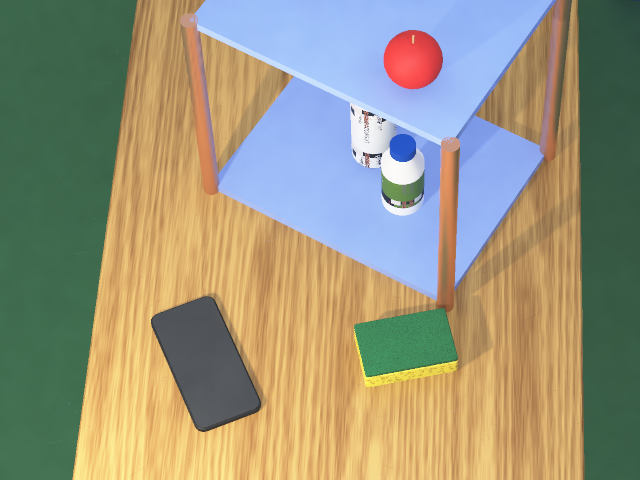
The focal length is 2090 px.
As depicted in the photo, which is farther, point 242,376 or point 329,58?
point 242,376

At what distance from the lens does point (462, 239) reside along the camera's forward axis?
239.8 centimetres

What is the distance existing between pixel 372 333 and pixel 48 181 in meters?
1.412

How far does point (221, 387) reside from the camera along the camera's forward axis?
2305 millimetres

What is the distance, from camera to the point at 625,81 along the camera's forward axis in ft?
12.078

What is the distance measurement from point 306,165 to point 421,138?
0.141 meters

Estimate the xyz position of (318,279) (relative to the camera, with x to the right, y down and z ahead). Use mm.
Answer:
(-2, 45, 2387)

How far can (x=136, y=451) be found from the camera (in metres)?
2.274

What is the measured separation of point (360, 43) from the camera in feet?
7.139

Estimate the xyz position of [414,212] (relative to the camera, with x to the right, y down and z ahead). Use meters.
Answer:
(0.110, -0.032, 2.421)

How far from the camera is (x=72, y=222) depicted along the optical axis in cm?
355.7

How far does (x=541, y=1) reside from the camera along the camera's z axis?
7.213 feet

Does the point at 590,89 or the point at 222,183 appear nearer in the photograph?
the point at 222,183

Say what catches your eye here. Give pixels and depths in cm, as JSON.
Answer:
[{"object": "sponge", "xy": [405, 347], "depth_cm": 230.1}]

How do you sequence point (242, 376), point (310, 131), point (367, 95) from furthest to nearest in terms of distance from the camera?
1. point (310, 131)
2. point (242, 376)
3. point (367, 95)

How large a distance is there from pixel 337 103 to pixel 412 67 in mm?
419

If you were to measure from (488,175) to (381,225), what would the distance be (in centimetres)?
14.3

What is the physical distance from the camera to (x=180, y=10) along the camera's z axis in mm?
2611
